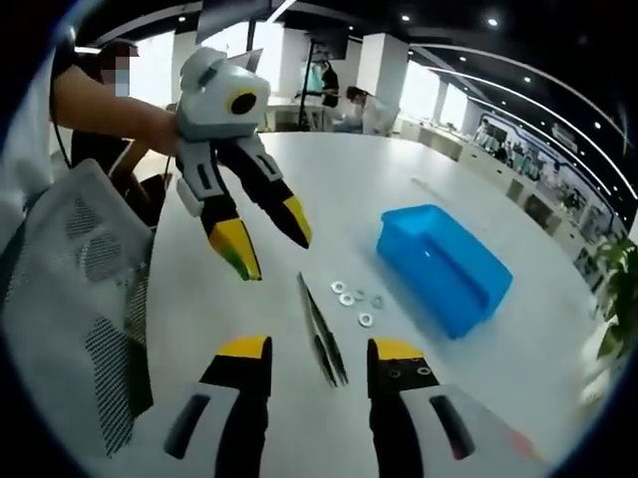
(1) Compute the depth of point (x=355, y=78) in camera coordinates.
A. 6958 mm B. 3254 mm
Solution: B
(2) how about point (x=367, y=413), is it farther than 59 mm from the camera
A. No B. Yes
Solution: B
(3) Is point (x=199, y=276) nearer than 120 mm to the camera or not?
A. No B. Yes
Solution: A
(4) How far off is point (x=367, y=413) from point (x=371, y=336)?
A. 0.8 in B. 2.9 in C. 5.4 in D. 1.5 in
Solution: B
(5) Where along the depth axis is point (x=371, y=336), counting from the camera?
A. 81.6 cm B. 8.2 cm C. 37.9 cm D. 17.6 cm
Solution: D
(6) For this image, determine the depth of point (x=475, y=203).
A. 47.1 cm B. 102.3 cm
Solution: A
